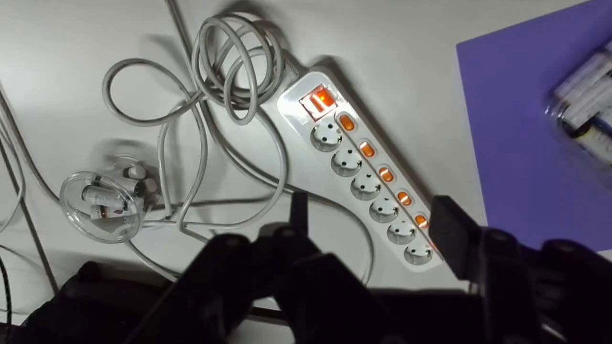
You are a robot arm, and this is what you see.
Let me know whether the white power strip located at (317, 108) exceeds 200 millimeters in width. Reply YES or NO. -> NO
